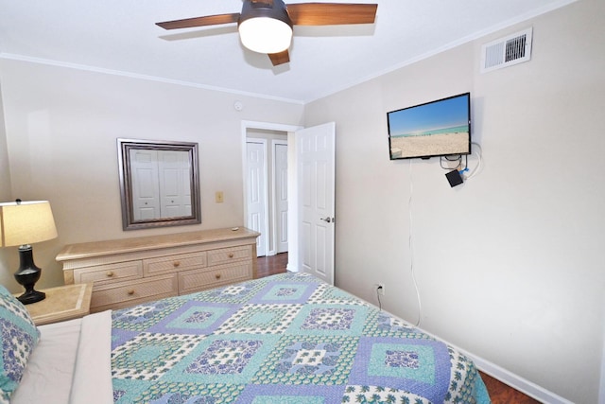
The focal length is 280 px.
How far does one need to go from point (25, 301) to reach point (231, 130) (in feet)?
7.41

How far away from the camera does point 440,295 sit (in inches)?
91.1

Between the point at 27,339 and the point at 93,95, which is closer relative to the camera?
the point at 27,339

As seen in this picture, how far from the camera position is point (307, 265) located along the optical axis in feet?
12.2

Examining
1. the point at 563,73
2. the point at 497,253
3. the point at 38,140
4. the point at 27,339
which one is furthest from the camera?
the point at 38,140

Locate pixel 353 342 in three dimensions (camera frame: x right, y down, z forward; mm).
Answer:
(232, 645, 1285)

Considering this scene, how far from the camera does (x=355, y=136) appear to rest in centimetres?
299

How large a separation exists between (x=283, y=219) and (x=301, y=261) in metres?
1.44

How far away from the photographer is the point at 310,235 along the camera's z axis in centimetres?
361

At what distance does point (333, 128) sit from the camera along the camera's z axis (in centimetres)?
311

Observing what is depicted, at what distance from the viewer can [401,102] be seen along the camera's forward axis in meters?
2.49

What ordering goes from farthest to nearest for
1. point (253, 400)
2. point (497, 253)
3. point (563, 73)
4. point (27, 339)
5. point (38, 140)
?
1. point (38, 140)
2. point (497, 253)
3. point (563, 73)
4. point (27, 339)
5. point (253, 400)

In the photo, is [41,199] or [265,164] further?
[265,164]

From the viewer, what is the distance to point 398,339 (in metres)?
1.30

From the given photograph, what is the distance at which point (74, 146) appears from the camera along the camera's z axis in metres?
2.47

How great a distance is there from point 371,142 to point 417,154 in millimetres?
614

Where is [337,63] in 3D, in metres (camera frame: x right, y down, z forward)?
(0.30, -1.22, 2.48)

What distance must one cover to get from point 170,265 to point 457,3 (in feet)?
9.42

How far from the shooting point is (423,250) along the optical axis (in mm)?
2400

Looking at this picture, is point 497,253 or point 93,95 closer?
point 497,253

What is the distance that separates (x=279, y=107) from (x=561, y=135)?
2745 millimetres

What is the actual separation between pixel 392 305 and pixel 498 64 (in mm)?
2122

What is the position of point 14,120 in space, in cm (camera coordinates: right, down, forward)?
(-231, -65, 226)
